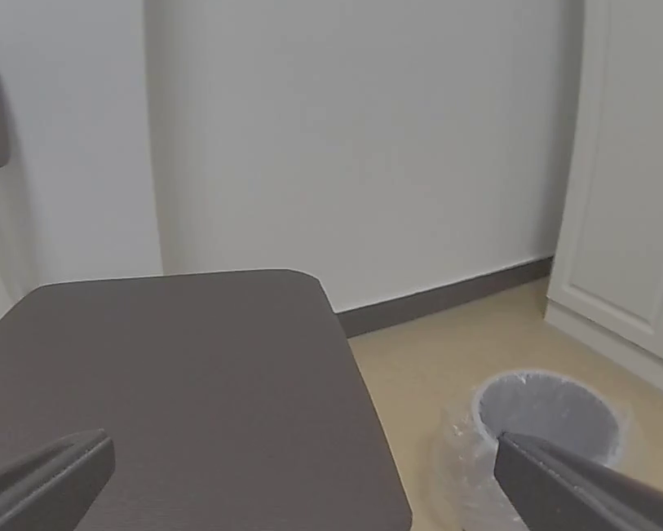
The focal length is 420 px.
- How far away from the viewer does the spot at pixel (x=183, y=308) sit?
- 0.425 m
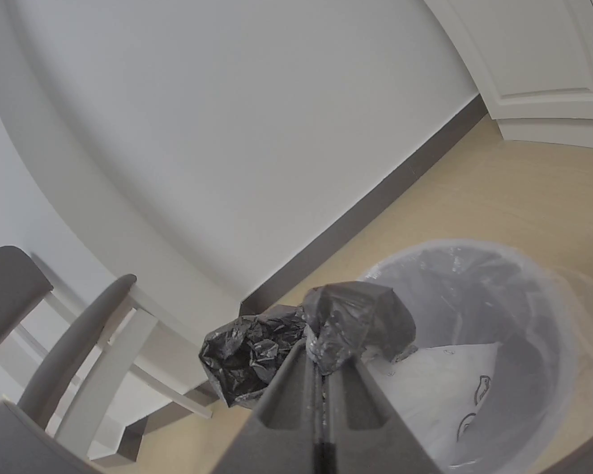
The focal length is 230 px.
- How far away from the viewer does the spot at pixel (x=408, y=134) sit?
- 0.707 m
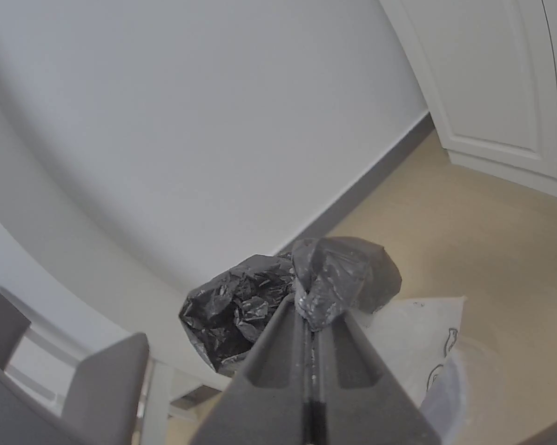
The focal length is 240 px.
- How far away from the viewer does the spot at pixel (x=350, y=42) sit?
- 0.641 m
